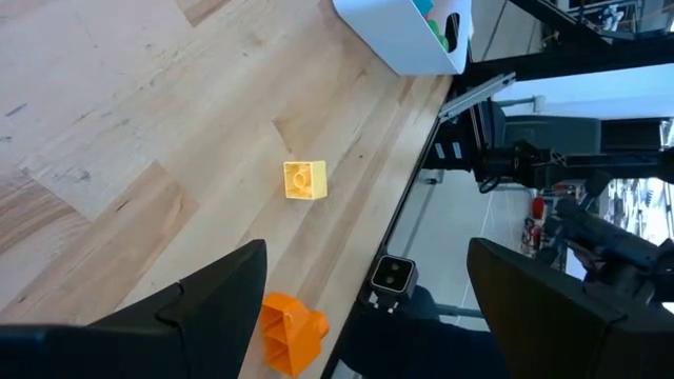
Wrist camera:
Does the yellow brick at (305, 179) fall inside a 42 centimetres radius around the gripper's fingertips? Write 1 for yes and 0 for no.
1
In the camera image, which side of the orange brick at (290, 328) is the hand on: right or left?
right
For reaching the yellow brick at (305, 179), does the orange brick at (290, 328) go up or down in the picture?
up
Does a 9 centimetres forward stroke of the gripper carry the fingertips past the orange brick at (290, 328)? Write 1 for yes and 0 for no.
0
